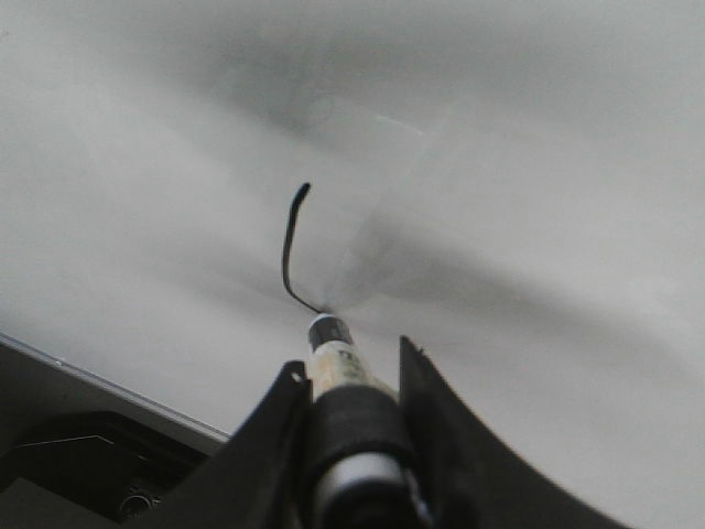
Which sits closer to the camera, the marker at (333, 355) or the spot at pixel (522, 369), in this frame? the marker at (333, 355)
